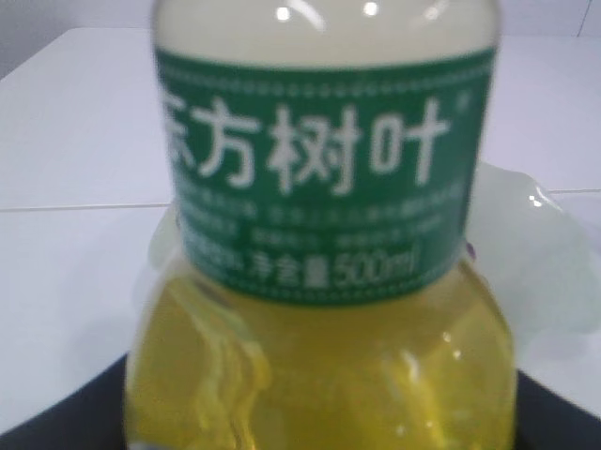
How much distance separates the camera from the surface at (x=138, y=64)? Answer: 25.2 inches.
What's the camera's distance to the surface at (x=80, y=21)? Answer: 30.6 inches.
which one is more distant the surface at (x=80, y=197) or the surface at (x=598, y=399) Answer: The surface at (x=80, y=197).
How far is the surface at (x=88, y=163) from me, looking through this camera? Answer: 15.7 inches.
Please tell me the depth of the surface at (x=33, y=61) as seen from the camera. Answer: 24.7 inches.
